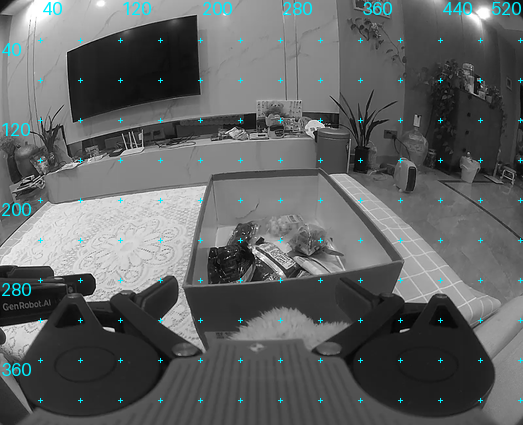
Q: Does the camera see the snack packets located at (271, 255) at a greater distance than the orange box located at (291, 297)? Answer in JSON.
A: {"value": true}
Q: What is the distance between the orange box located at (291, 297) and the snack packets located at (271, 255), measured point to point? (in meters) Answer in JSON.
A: {"value_m": 0.159}
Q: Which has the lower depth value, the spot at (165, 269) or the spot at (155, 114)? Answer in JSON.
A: {"value": "spot at (165, 269)"}
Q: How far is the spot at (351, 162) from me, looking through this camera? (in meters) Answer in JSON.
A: {"value_m": 2.026}
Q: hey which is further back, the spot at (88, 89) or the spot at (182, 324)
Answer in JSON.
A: {"value": "spot at (88, 89)"}
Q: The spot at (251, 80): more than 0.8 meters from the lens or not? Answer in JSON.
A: {"value": true}
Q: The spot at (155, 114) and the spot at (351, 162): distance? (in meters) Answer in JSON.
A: {"value_m": 1.740}
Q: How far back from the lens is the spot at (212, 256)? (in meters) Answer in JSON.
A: {"value_m": 0.356}
